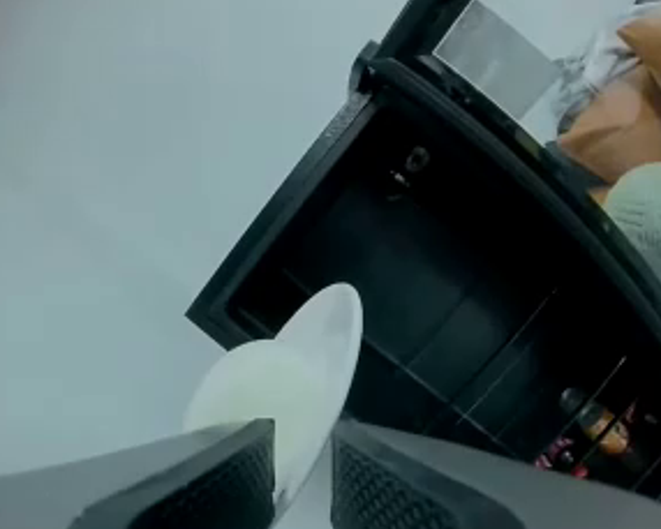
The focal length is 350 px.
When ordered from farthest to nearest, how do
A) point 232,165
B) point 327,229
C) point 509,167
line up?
1. point 232,165
2. point 327,229
3. point 509,167

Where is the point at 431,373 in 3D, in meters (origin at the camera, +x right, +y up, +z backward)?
(0.211, -0.226, -0.706)

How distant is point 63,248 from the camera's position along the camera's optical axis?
0.842 meters

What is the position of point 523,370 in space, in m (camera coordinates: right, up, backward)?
(0.412, -0.226, -0.688)

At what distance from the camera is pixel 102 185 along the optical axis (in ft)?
2.856

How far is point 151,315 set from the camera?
873mm

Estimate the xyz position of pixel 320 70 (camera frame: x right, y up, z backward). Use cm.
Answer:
(-2.1, 49.5, -82.4)

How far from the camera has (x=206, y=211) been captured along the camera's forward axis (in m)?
0.863

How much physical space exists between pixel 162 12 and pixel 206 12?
0.146 m

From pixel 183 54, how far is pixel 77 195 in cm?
51.7

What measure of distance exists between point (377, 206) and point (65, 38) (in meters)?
1.150

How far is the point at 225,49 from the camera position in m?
0.824

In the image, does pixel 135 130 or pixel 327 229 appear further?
pixel 135 130

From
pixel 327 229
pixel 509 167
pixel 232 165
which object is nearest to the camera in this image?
pixel 509 167

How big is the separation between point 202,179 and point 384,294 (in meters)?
0.549

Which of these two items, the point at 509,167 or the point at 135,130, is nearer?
the point at 509,167

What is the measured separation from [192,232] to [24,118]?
0.768 meters

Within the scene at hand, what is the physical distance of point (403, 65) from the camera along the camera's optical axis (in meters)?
0.306

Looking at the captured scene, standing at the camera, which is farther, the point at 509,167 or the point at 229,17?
the point at 229,17

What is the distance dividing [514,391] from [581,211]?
1.723 ft

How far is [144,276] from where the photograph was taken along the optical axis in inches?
34.69

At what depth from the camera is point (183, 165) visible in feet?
2.812

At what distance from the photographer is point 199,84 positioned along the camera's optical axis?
0.836 meters
